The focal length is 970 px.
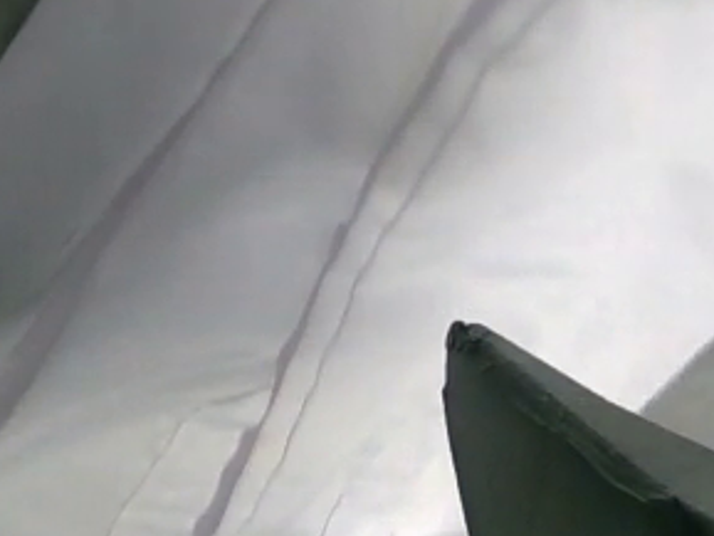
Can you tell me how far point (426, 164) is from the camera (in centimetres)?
18.3

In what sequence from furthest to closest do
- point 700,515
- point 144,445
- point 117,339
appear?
point 144,445 > point 117,339 > point 700,515

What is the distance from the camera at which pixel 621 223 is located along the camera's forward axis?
246mm

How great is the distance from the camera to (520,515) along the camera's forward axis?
0.388 feet

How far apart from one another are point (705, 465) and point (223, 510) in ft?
0.467

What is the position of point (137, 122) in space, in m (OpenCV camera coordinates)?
(-0.033, -0.022, 0.140)

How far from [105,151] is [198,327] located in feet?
0.144

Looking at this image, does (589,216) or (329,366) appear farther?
(589,216)

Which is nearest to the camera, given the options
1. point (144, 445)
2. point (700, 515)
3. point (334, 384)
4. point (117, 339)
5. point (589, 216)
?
point (700, 515)

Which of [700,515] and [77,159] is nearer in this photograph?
[700,515]

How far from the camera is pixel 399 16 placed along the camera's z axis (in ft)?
0.510

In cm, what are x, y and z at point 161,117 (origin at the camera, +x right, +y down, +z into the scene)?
(-2.9, -2.3, 14.2)

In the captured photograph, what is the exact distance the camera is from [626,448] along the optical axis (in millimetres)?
100

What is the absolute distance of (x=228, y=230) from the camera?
0.163m

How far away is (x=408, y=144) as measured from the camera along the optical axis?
0.579 ft

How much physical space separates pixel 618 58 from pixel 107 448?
12.6cm

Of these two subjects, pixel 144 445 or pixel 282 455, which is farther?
pixel 282 455

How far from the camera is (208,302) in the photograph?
0.171 m

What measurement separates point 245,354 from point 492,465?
2.72 inches

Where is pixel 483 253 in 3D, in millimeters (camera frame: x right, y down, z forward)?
(27, -3, 217)

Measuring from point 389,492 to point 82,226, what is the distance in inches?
5.56

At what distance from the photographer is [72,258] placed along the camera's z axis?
150 mm

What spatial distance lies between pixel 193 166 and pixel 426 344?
0.092m
